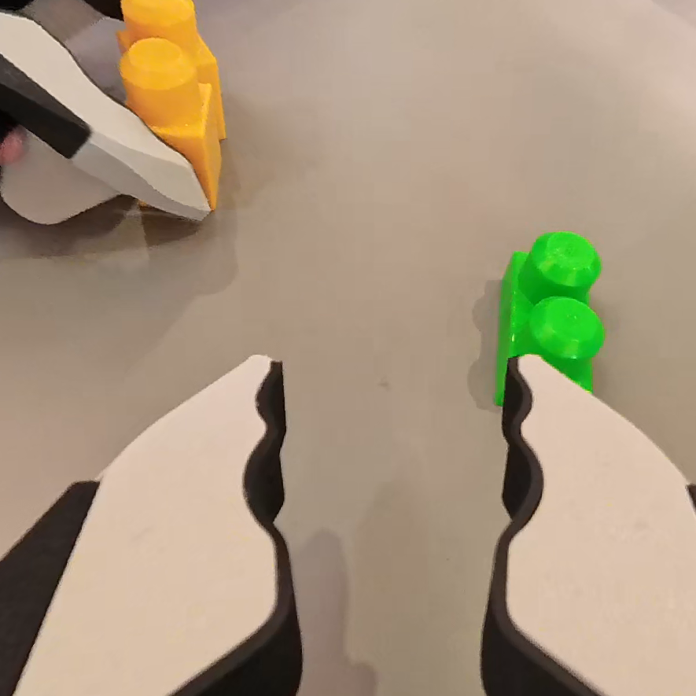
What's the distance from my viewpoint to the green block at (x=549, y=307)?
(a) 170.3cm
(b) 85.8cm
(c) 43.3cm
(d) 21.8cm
(d)
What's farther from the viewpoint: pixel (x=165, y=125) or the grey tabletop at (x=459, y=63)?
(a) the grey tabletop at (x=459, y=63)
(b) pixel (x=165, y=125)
(a)
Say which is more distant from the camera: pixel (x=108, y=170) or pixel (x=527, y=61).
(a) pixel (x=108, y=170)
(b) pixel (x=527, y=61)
(b)
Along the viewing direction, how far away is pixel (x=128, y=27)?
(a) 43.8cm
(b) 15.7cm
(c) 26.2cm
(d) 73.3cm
(c)
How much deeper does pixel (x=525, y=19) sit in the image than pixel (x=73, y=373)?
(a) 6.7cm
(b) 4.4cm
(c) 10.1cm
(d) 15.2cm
(d)
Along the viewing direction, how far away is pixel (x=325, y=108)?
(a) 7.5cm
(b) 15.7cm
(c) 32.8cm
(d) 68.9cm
(c)
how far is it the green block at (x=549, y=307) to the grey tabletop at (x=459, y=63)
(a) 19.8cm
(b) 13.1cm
(a)
